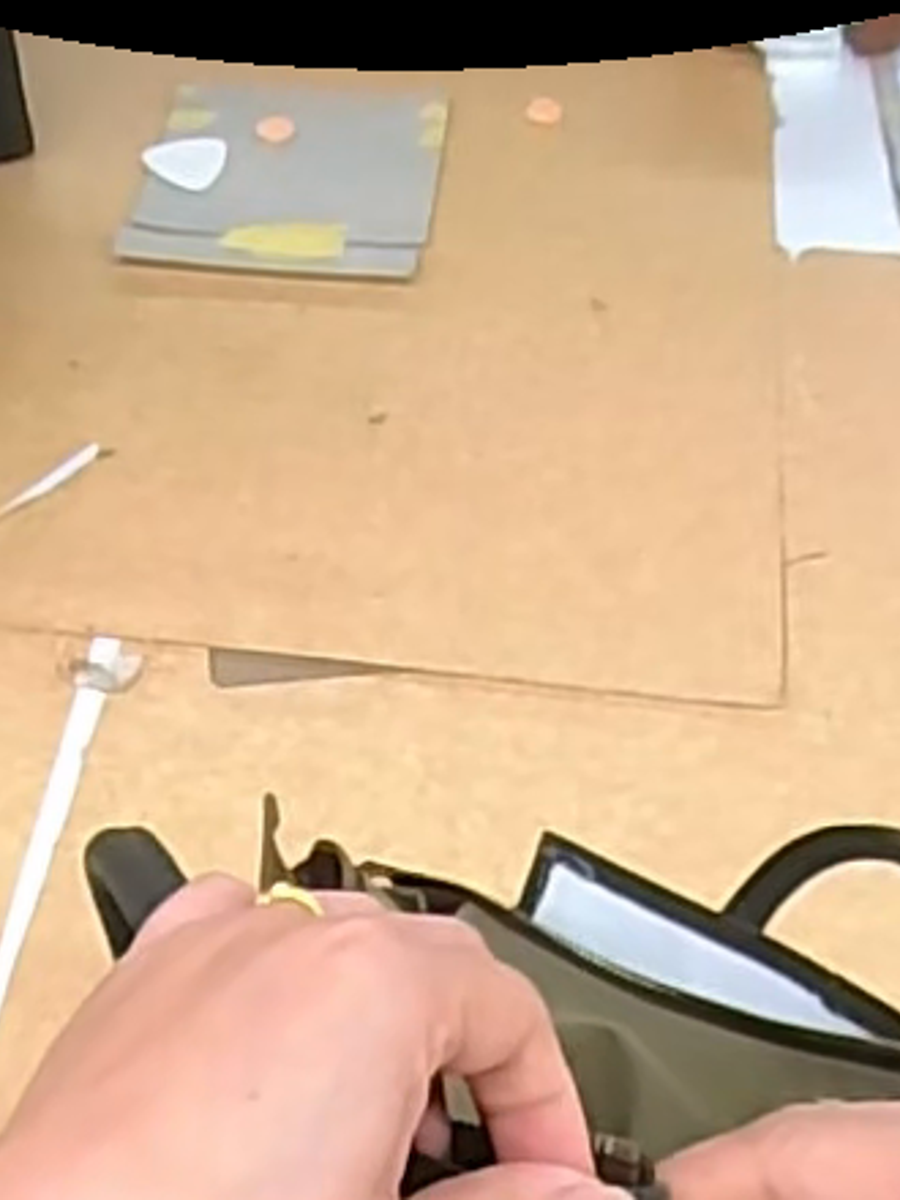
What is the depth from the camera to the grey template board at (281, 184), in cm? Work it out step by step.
Opposite edges: (140, 163), (440, 178)
Actual size across the line of sight ≈ 18.5 cm
Size in pixels = √((440 - 140)² + (178 - 163)²) = 300 px
Focal length ≈ 1580 px
Depth = focal length × actual size / size in pixels = 1580 × 18.5 / 300 = 97.4 cm
